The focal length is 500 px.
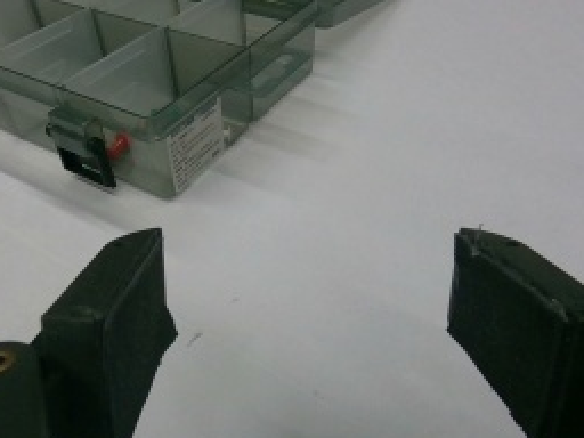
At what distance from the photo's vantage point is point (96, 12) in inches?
9.60

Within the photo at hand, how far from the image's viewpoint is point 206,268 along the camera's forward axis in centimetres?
18.0

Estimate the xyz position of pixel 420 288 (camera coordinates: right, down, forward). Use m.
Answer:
(0.045, 0.025, 0.175)

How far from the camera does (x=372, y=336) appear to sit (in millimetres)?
161

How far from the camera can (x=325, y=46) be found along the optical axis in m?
0.303

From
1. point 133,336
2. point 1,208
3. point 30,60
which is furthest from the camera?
point 30,60

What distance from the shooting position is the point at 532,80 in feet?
0.915

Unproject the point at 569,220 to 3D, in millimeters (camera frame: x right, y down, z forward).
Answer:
(110, 1, 202)

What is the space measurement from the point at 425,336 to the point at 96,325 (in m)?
0.121

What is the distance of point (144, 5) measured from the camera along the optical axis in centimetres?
27.6

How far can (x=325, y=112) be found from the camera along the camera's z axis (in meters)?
0.251

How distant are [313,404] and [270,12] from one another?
8.29 inches

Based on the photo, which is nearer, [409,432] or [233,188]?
[409,432]

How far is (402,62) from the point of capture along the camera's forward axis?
0.288m

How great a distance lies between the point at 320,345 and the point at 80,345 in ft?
0.336

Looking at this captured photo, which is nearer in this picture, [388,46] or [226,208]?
[226,208]

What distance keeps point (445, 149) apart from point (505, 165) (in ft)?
0.086

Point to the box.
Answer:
[94,51]
